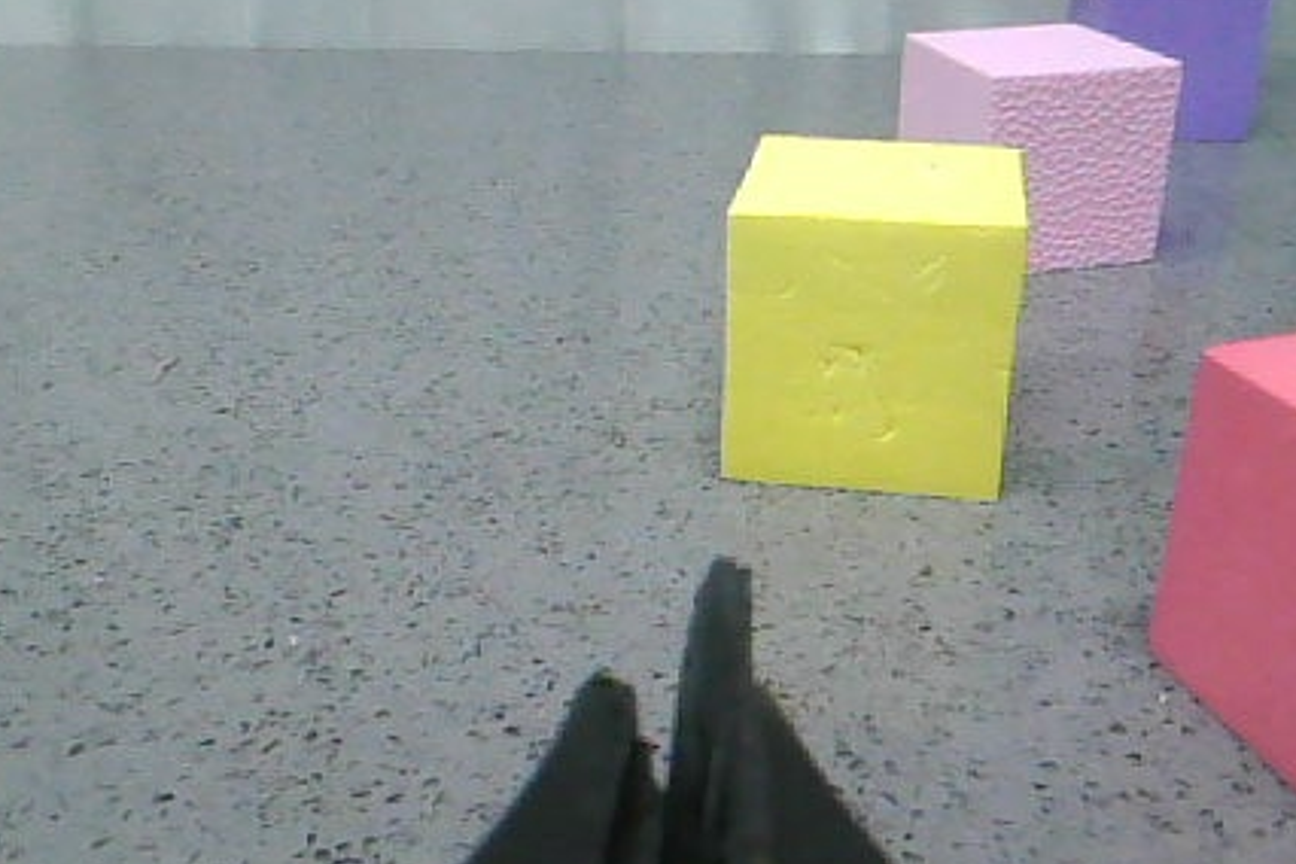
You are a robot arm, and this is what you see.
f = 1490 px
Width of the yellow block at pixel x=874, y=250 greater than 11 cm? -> No.
